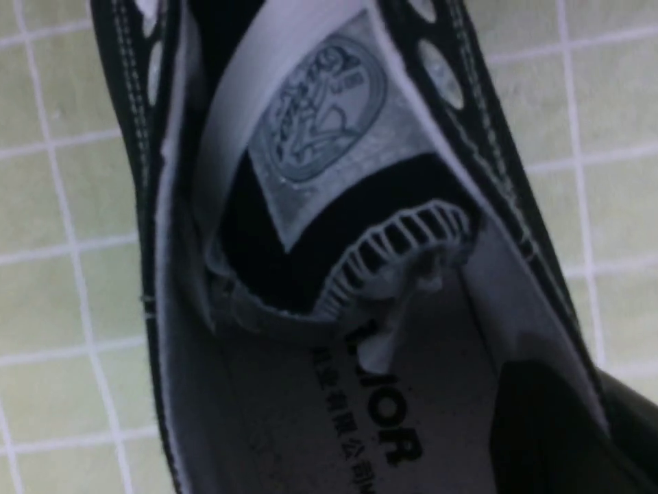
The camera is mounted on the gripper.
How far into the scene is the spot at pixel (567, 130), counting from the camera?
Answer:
23.0 centimeters
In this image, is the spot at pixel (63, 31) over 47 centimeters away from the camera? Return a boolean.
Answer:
False
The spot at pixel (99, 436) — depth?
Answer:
25.3 centimeters
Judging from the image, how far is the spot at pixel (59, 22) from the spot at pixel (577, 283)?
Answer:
21.8 centimeters
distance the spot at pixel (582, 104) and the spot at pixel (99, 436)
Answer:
22.8 centimeters
